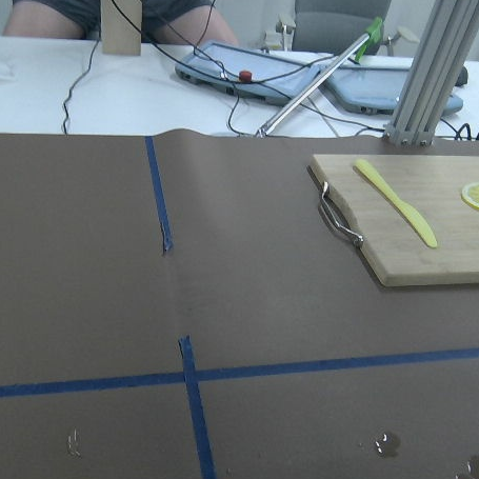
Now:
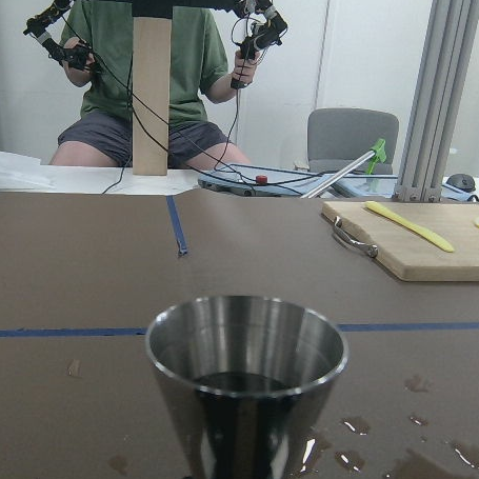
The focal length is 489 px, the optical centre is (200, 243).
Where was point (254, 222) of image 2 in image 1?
[239, 186]
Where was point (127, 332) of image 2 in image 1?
[120, 383]
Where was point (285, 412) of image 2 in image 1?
out of view
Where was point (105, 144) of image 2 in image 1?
[67, 5]
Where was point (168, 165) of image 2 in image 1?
[141, 31]
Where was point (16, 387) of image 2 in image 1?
[20, 474]
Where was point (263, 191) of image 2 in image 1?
[247, 90]
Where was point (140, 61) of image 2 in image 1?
out of view
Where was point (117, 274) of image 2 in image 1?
[102, 286]
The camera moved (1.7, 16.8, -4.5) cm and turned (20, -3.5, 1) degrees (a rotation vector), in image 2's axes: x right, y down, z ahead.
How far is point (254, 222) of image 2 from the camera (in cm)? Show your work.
In image 1: (239, 186)
Lens distortion: small
Without the rotation = (239, 186) rotated by (-20, 3.5, -1) degrees = (271, 358)
Shift in y = 358 - 222 = 136 px
Pixels from centre = 358 - 243 = 115 px
Depth = (focal length * move down - pixels from centre * move ahead) / shift = (489 * 16.8 - 115 * (-4.5)) / 136 = (8215.2 - (-517.5)) / 136 = 8732.7 / 136 = 64.2 cm
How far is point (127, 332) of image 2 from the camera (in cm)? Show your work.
In image 1: (120, 383)
Lens distortion: small
Without the rotation = (120, 383) rotated by (-20, 3.5, -1) degrees = (143, 597)
Shift in y = 597 - 332 = 265 px
Pixels from centre = 597 - 243 = 354 px
Depth = (focal length * move down - pixels from centre * move ahead) / shift = (489 * 16.8 - 354 * (-4.5)) / 265 = (8215.2 - (-1593)) / 265 = 9808.2 / 265 = 37.0 cm
